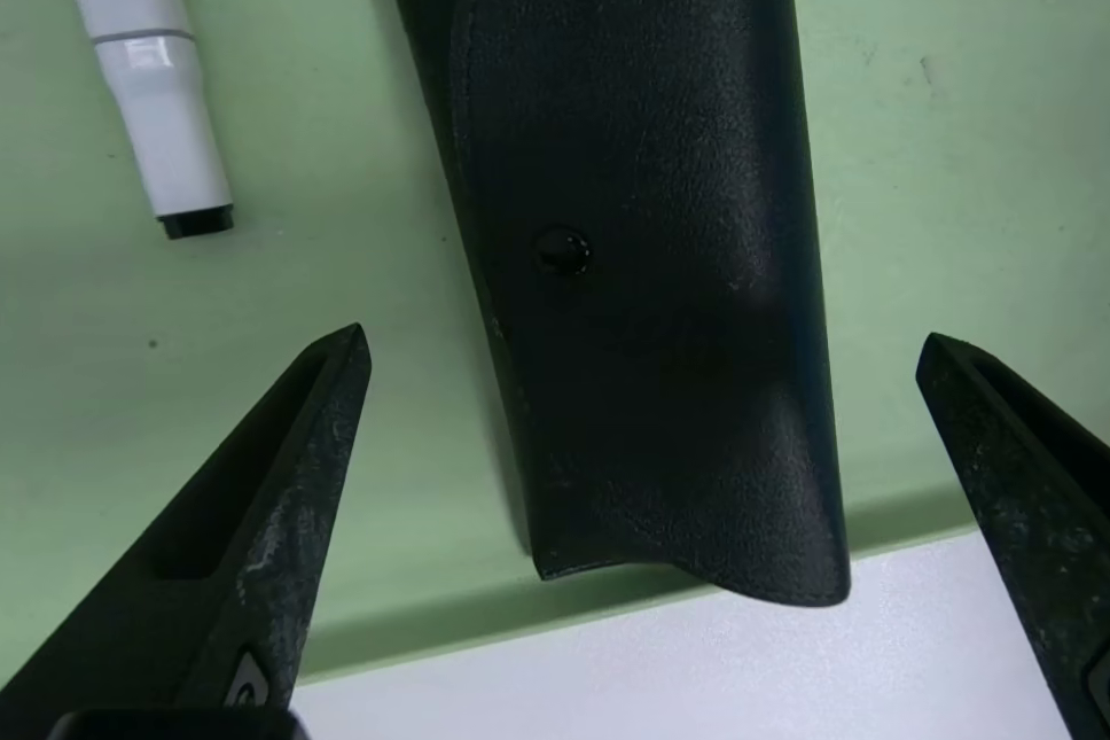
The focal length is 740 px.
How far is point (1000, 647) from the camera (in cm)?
22.1
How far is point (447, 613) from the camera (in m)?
0.189
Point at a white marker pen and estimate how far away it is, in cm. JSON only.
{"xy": [156, 107], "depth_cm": 13.7}
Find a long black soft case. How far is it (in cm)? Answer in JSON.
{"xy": [642, 279], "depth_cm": 13.7}
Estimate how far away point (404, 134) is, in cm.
15.7
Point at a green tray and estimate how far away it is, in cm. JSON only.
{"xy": [1056, 189], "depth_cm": 18.0}
